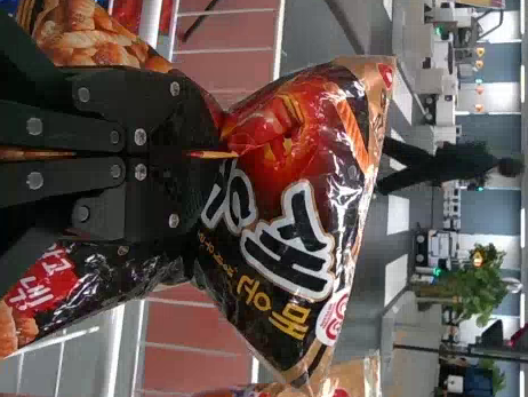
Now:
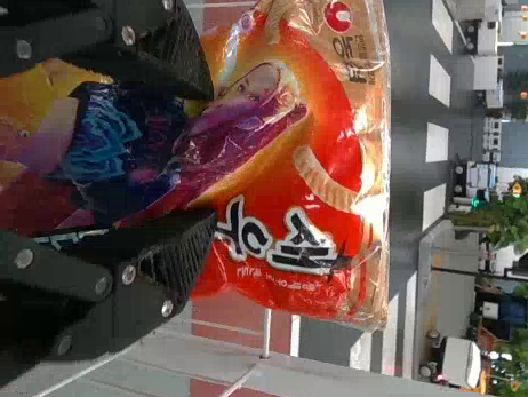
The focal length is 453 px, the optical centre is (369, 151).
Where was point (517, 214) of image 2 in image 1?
[479, 284]
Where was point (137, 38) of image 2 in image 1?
moved
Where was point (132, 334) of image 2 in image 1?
on the gripper
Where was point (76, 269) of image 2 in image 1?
on the gripper
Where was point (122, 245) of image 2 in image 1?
on the gripper
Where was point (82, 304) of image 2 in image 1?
on the gripper
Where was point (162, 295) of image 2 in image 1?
on the gripper
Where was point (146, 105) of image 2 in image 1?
out of view
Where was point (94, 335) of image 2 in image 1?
on the gripper
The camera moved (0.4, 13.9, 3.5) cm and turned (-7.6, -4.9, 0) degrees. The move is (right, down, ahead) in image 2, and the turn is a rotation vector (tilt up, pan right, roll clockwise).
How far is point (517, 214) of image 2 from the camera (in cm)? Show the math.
In image 1: (479, 284)
Lens distortion: small
Corrected for the turn = (479, 284) rotated by (7.6, 4.9, 0) degrees = (517, 223)
Parallax in y = 223 − 214 = 9 px, too small to triangulate
Depth by eye ≈ 700.2 cm
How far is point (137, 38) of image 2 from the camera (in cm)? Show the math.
In image 1: it moved, so can't triangulate
Depth by eye ≈ 13.3 cm
